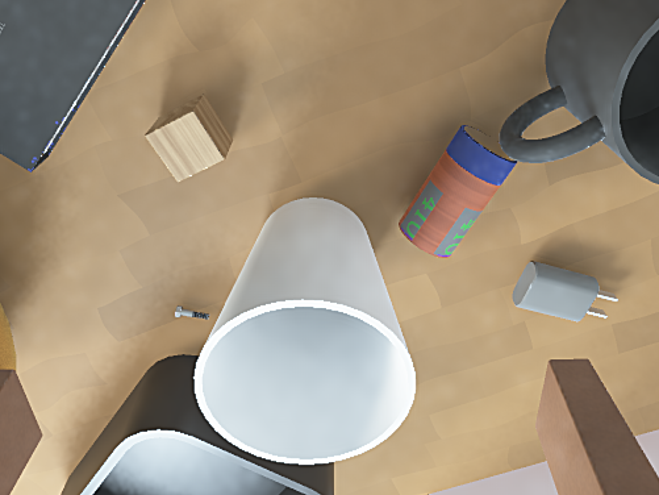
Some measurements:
### From this vantage point, how far off is the plug @ column 558, row 292?
A. 130.2 cm
B. 33.3 cm
C. 65.9 cm
B

### Q: distance between the plug @ column 558, row 292 and the bolt @ column 190, row 313?
A. 21.6 cm
B. 34.7 cm
C. 13.4 cm
D. 55.7 cm
A

### Looking at this photo, what's the depth of the block @ column 190, row 138?
A. 19.5 cm
B. 27.7 cm
B

### Where along the depth axis is the bin @ column 183, row 485, counting from the camera?
A. 43.8 cm
B. 21.5 cm
A

